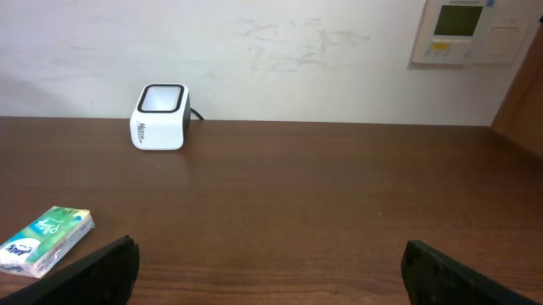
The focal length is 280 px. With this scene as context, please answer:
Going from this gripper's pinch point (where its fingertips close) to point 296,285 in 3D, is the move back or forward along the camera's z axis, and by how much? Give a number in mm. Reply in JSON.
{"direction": "forward", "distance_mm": 174}

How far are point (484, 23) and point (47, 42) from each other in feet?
2.80

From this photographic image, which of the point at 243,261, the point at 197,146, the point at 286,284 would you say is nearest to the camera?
the point at 286,284

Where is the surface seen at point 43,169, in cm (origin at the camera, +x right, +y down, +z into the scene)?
(-35.3, 2.9, 42.7)

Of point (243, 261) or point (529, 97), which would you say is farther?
point (529, 97)

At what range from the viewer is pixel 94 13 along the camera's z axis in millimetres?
512

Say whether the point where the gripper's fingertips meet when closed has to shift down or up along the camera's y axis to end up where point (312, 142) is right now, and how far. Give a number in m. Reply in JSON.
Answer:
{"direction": "up", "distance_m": 0.052}

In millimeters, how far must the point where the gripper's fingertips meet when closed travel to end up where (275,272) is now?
207

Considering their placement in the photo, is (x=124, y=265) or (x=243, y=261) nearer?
(x=124, y=265)

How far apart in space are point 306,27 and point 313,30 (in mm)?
15

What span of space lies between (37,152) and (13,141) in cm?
7.9

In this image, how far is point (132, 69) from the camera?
566 mm

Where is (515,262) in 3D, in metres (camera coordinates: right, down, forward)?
(0.274, 0.123, 0.304)

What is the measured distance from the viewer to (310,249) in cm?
30.9

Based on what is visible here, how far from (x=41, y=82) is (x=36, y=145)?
0.17 m

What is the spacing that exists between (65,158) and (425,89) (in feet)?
2.34

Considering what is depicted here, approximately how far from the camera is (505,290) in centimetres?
6.1

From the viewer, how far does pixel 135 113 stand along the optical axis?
47.3cm

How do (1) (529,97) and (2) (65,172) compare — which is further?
(1) (529,97)

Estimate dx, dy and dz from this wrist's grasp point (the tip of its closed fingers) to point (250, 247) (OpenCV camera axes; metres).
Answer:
(-0.020, 0.073, 0.213)

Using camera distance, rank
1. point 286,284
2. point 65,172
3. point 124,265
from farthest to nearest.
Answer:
point 65,172 > point 286,284 > point 124,265

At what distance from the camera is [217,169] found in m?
0.45

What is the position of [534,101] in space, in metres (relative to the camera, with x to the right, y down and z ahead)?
(0.541, -0.102, 0.555)

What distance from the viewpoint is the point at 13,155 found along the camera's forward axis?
0.46 metres

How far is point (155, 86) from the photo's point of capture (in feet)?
1.73

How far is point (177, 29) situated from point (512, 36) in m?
0.66

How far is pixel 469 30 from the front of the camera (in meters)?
0.53
